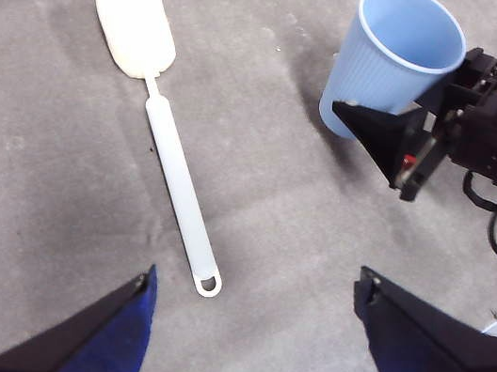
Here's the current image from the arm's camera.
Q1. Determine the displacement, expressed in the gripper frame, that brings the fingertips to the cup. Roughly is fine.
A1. right 12 centimetres / up 7 centimetres / forward 26 centimetres

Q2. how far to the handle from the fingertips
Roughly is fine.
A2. 20 centimetres

